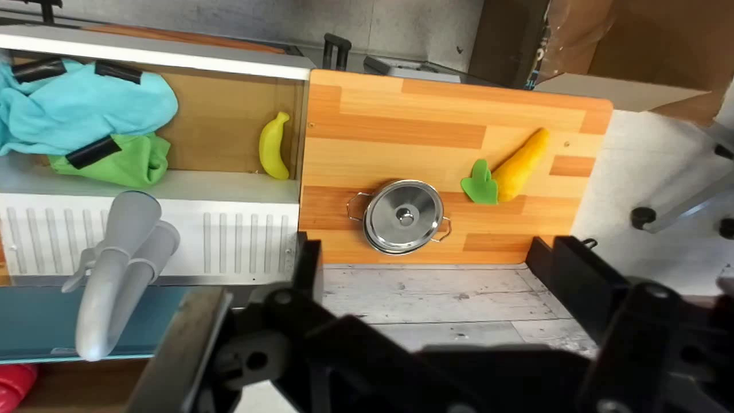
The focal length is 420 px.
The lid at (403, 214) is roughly one hundred three millimetres across.
